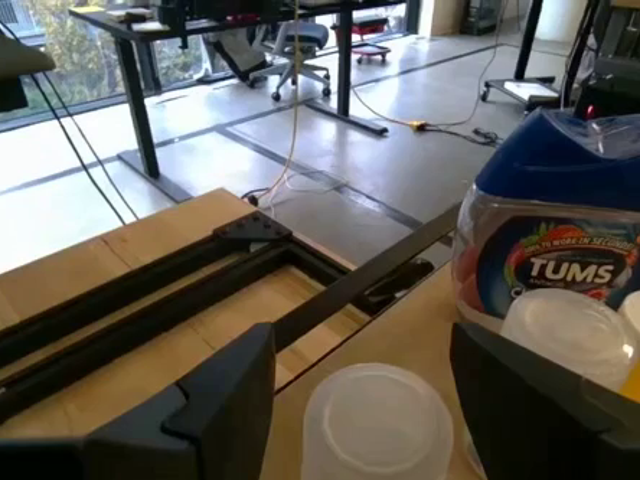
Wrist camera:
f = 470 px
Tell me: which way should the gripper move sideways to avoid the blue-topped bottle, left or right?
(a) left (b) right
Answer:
(a)
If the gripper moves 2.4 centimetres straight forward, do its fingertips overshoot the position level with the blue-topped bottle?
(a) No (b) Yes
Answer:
(a)
